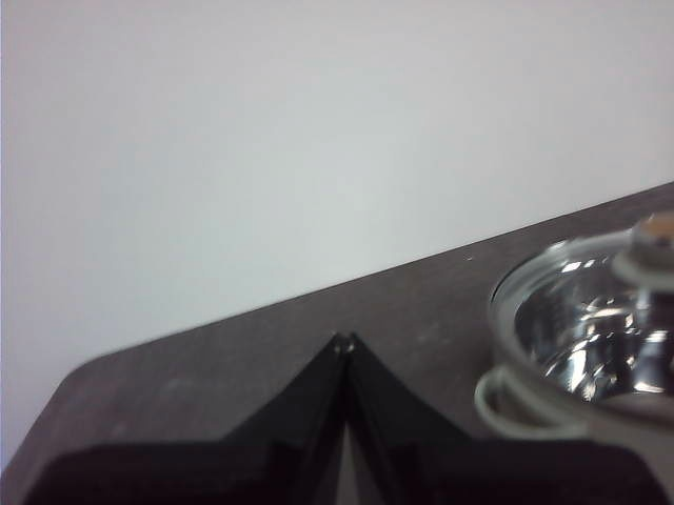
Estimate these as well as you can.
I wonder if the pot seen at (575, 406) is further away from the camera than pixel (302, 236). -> No
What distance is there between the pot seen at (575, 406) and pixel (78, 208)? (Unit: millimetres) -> Just about 685 millimetres.
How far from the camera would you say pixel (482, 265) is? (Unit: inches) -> Maybe 29.0 inches.
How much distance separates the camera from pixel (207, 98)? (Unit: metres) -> Approximately 0.676 metres.
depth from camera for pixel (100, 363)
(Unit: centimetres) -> I'd say 75.5 centimetres.
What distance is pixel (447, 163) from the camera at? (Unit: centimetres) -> It's 77.6 centimetres away.
